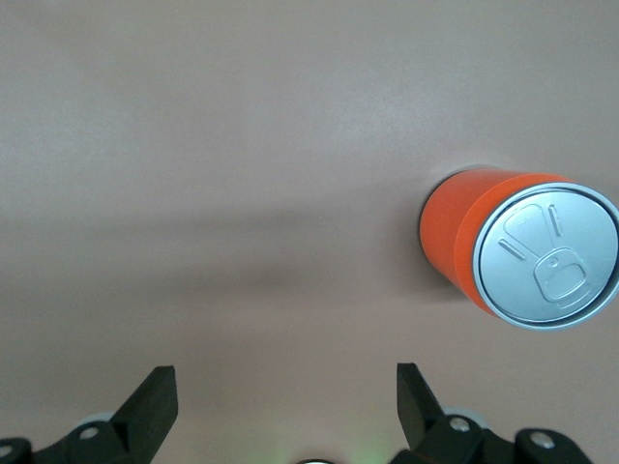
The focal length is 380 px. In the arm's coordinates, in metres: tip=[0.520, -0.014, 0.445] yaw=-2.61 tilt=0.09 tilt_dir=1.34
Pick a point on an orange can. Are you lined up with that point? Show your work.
Orange can: pixel (525, 242)
Going straight down, the gripper lands at: (320, 219)
Offset right in the picture ~ 0.226 m
Offset up in the picture ~ 0.005 m (measured in the arm's xy plane; from this camera angle, the point appears below the landing spot)
Picture right, in the arm's axes = (cos(yaw), sin(yaw)) = (cos(-2.61), sin(-2.61)) = (-0.862, -0.507)
Picture up, in the arm's axes = (-sin(yaw), cos(yaw)) = (0.507, -0.862)
Move = offset right * picture right + offset up * picture up = 0.226 * (-0.862, -0.507) + 0.005 * (0.507, -0.862) = (-0.192, -0.119) m
Target = tip + move = (0.520, -0.014) + (-0.192, -0.119) = (0.328, -0.133) m
Distance to move = sqrt((-0.192)**2 + (-0.119)**2) = 0.226 m
Lined up (within 0.02 m)? 0.226 >= 0.02, so no
